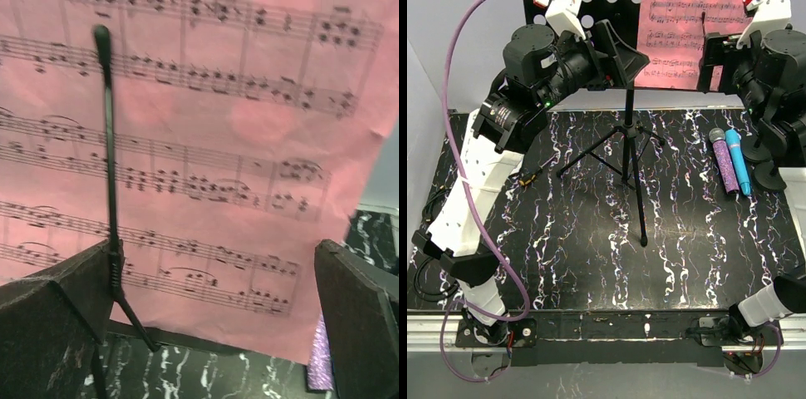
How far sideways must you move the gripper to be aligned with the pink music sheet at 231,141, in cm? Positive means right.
0.7
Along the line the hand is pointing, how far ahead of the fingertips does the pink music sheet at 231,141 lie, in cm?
2.3
